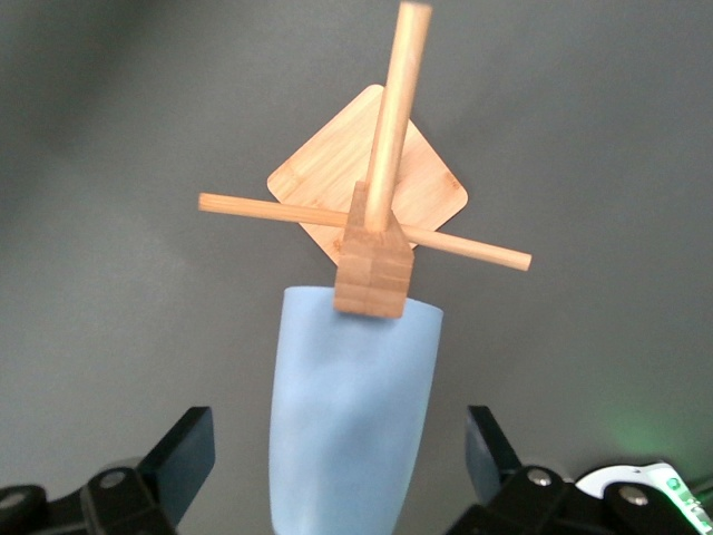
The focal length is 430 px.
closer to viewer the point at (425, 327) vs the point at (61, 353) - The point at (425, 327)
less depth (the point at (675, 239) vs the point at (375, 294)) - The point at (375, 294)
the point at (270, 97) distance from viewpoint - 0.46 m
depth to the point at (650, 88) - 0.45 m
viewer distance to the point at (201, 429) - 0.14 m
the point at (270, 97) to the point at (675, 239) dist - 0.48 m
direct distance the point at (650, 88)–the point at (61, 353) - 0.74 m
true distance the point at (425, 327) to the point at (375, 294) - 0.05 m
